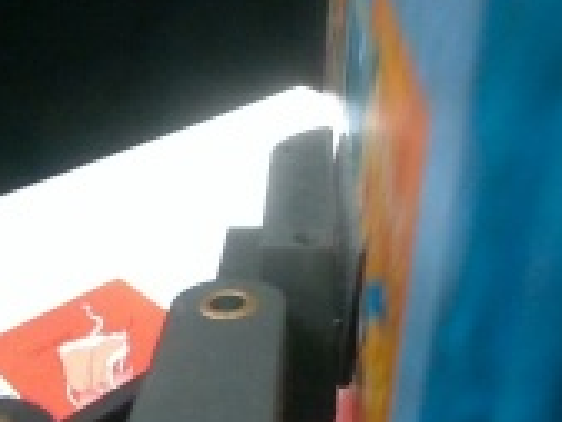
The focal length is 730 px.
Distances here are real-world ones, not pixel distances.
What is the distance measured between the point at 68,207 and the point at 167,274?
103 mm

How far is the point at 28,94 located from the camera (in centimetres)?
126.0

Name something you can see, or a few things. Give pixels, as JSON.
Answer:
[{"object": "printed cover", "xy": [473, 74]}]

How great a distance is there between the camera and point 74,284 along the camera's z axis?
401 millimetres

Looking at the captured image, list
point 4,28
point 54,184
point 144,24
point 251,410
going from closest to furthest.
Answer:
1. point 251,410
2. point 54,184
3. point 4,28
4. point 144,24

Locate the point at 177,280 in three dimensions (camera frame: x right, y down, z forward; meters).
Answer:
(-0.055, 0.037, 0.401)

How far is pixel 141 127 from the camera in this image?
57.24 inches

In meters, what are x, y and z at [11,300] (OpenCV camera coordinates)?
(-0.141, 0.046, 0.392)

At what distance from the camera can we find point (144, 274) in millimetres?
406

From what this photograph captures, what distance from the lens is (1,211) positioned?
0.465m

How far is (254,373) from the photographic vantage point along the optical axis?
0.068 meters

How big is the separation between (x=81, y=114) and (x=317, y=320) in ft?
4.373

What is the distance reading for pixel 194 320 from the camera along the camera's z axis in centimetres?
7.5

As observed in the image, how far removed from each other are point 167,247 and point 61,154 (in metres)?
0.996

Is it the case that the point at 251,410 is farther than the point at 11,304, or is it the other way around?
the point at 11,304

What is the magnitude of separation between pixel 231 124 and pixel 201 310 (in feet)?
1.611

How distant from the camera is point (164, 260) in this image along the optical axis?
1.370ft
